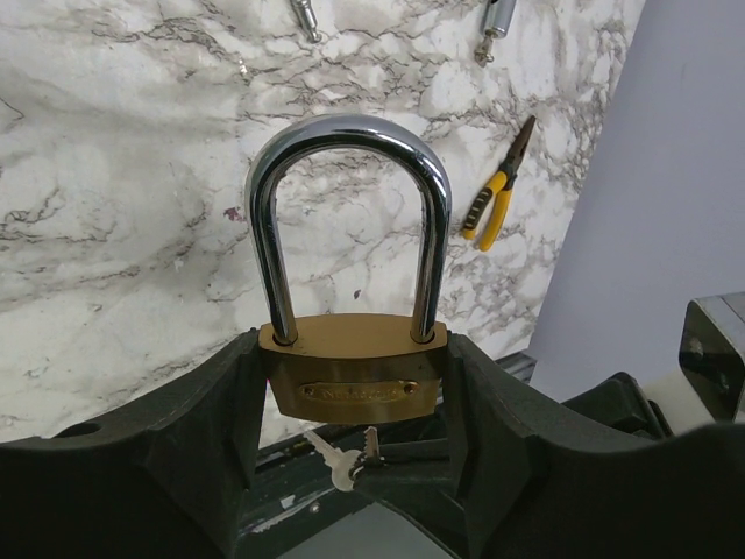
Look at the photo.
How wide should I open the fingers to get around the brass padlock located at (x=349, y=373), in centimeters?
Around 4.9 centimeters across.
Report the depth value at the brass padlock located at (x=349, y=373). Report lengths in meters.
Around 0.137 meters.
